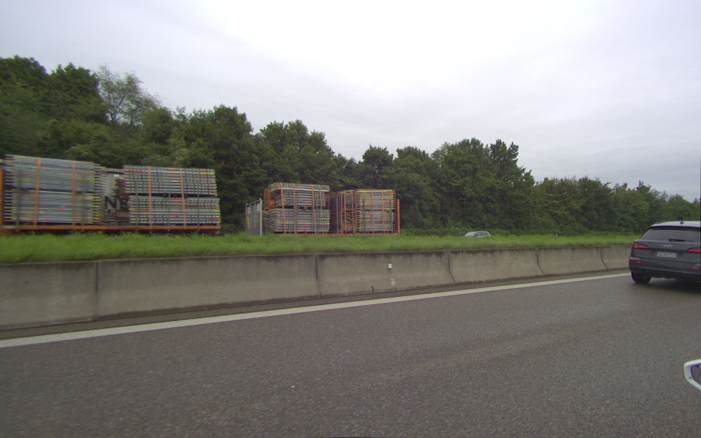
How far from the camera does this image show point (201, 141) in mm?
35662

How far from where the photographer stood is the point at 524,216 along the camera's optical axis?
2273 inches

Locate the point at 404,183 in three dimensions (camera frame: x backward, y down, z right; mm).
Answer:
(-47797, -4882, 6841)

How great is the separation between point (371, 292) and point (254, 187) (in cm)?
907

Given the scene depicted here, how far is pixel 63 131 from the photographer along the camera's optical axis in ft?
103

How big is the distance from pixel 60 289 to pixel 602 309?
28.0ft

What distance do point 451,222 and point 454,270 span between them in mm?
43585

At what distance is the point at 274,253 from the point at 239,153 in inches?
1503

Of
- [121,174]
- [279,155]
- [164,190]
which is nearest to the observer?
[121,174]

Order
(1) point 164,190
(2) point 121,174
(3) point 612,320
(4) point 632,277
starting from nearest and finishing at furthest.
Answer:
(3) point 612,320, (4) point 632,277, (2) point 121,174, (1) point 164,190

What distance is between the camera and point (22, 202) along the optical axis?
11575 millimetres

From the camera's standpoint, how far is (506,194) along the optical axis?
5843 centimetres

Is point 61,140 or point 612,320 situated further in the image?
point 61,140

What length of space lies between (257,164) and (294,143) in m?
6.32

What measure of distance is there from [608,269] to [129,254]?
9.42 m

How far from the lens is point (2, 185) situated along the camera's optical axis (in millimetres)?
10854

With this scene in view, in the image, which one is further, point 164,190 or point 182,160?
point 182,160

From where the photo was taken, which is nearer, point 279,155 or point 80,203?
point 80,203

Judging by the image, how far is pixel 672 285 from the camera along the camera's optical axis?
7659 mm

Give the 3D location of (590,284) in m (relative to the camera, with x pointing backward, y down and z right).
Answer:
(-8.54, 1.44, 5.63)

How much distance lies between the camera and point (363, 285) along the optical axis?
735 centimetres

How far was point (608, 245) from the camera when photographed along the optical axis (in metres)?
7.96

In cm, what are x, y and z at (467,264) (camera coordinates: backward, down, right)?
(-911, 103, 289)
